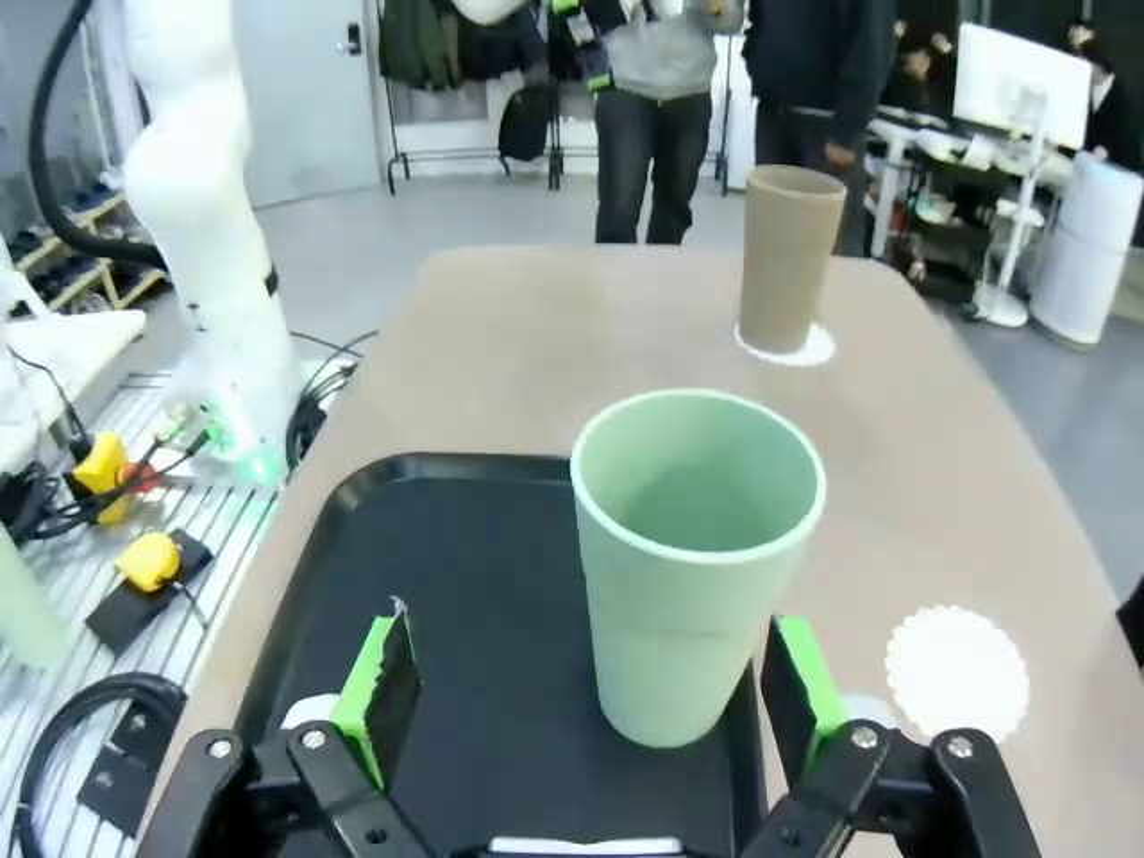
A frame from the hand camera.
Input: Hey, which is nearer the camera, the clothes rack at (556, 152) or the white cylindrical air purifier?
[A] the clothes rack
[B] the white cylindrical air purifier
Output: [B] the white cylindrical air purifier
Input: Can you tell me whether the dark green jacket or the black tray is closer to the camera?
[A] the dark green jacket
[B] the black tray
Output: [B] the black tray
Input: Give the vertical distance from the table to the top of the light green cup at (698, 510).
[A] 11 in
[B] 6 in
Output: [B] 6 in
